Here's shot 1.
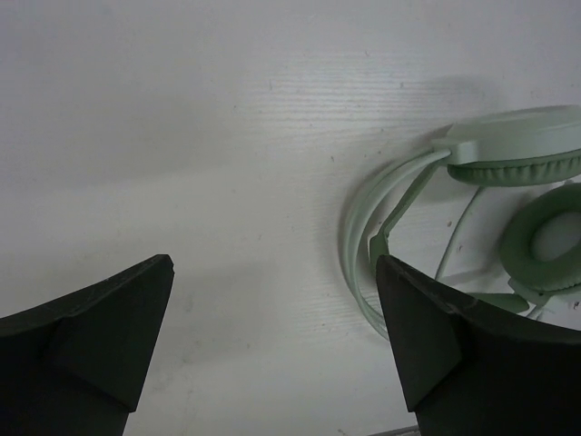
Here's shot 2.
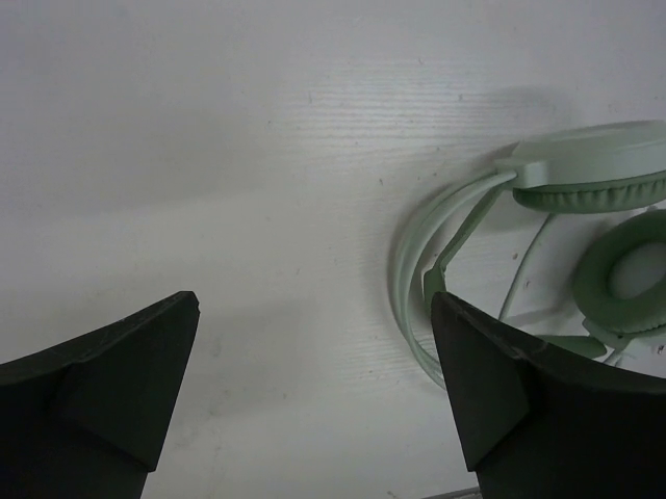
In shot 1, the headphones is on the right.
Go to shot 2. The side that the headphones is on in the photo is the right.
